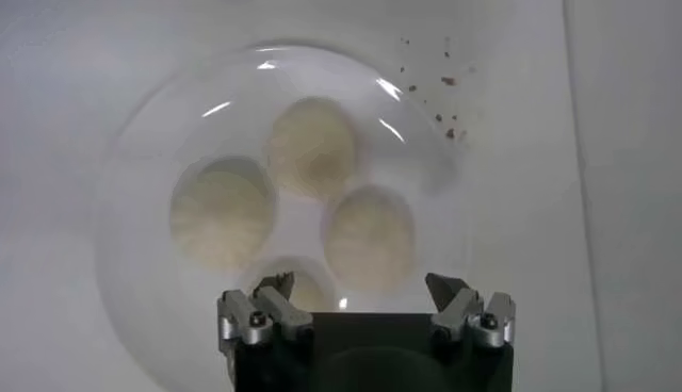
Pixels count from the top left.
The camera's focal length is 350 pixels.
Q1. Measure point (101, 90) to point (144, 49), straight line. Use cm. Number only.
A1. 5.2

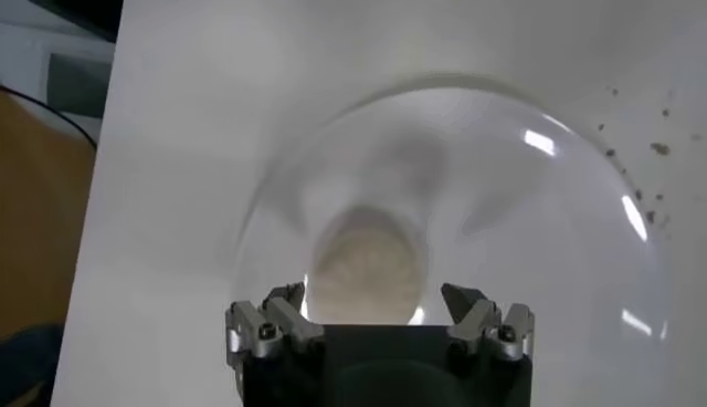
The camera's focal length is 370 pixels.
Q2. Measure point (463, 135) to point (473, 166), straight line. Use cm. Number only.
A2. 2.5

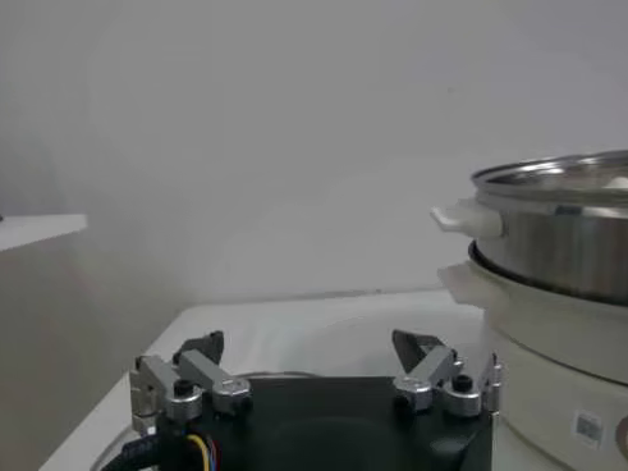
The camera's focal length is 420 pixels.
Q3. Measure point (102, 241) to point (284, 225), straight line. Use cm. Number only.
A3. 35.2

